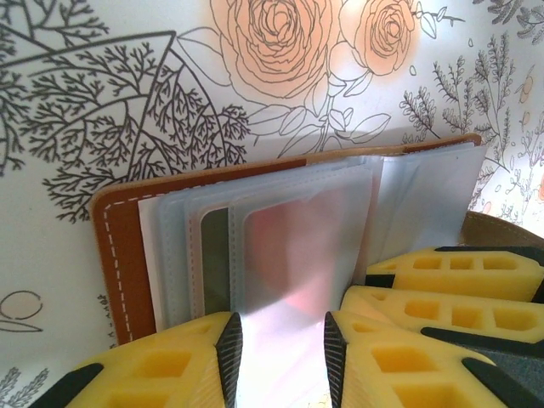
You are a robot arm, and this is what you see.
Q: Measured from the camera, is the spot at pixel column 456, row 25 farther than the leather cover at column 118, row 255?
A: yes
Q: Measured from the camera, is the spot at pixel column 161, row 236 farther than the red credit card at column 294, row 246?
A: no
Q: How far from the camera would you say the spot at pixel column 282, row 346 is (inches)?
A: About 4.5 in.
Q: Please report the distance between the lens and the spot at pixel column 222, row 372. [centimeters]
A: Depth: 7.5 cm.
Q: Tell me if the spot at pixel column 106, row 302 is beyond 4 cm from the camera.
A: yes
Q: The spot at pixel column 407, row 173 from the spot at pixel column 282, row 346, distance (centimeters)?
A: Best guess: 8.0 cm.
